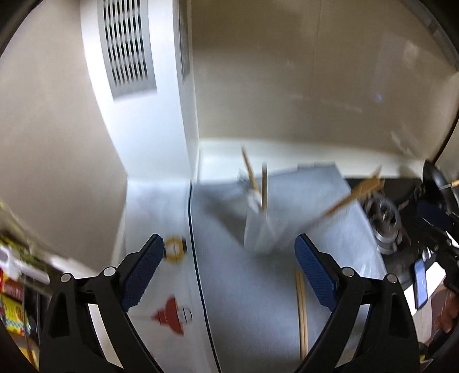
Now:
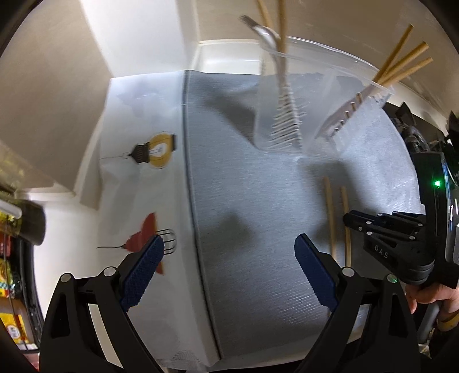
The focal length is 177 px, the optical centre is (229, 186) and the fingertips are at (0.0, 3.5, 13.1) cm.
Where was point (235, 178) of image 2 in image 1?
[231, 273]
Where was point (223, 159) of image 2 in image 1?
[222, 259]
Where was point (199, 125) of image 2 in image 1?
[202, 230]
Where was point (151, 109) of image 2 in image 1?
[164, 213]
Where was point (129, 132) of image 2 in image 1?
[147, 231]
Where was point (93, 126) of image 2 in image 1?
[117, 224]
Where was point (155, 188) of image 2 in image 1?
[173, 279]
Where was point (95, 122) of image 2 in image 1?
[119, 220]
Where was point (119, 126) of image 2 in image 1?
[138, 226]
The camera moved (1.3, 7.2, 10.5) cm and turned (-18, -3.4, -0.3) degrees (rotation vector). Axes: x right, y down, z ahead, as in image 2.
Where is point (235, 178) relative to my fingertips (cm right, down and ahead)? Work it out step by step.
Match in image 1: (231, 273)
Lens distortion: too large to triangulate
Depth ≈ 23.1 cm
Right of the camera ≈ 0.8 cm
Down from the camera ≈ -1.2 cm
Offset = (right, down, depth) − fingertips = (0.8, -1.2, 23.1) − (0.0, 3.5, 13.1) = (0.8, -4.7, 10.0) cm
Between the fingers? no
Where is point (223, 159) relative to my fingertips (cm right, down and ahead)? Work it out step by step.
Match in image 1: (222, 259)
Lens distortion: too large to triangulate
Depth ≈ 24.1 cm
Right of the camera = (x − centre x) × depth ÷ focal length = (223 − 229) × 24.1 ÷ 177 = -0.8 cm
Down from the camera = (y − centre y) × depth ÷ focal length = (159 − 186) × 24.1 ÷ 177 = -3.7 cm
Offset = (right, down, depth) − fingertips = (-0.8, -3.7, 24.1) − (0.0, 3.5, 13.1) = (-0.8, -7.2, 11.0) cm
Between the fingers? no
